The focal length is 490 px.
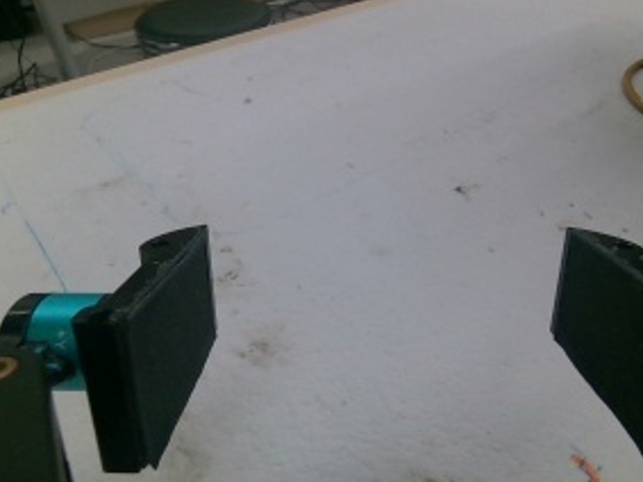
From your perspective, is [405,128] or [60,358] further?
[405,128]

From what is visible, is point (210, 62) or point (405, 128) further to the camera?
point (210, 62)

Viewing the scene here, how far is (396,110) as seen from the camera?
309 mm

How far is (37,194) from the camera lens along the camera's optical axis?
10.05 inches

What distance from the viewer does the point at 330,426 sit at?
0.153 m

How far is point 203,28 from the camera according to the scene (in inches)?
43.32

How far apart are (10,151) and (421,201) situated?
9.26 inches

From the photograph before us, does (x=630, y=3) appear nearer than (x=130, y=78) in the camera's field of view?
No

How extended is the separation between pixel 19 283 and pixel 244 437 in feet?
0.405

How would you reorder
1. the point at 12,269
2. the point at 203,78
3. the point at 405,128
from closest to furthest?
the point at 12,269, the point at 405,128, the point at 203,78

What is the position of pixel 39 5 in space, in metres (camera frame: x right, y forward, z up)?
(-0.851, 1.536, 0.712)

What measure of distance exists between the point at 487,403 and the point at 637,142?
0.654 ft

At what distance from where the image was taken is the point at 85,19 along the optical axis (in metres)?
1.662

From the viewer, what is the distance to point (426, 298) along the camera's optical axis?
0.191 meters

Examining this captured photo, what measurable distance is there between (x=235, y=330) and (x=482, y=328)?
0.092m

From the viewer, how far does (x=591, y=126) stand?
0.284 m

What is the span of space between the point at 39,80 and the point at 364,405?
1.792 m

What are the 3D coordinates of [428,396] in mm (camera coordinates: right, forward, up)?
(35, 159, -51)

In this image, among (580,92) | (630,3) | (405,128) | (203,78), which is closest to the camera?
(405,128)

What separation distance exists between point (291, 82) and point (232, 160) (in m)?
0.101

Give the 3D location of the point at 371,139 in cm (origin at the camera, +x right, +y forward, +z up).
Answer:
(2.9, 28.3, 5.8)

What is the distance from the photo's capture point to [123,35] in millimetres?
1912

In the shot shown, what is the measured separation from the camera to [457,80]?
13.28 inches
